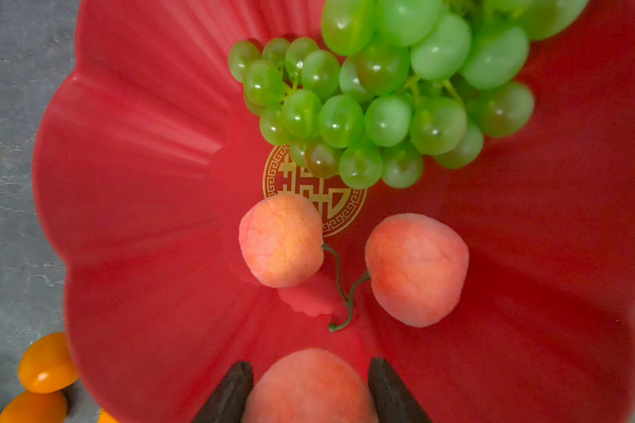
| L/R of the fruit bowl @ (147,195) w.r.t. gripper | Left. |
| jaw tip to the peach @ (308,415) distance | 2cm. |
| Up or down in image to aim the gripper at the fruit bowl @ (147,195) | Up. |
| fingertip plane to the fruit bowl @ (147,195) | 7cm. |
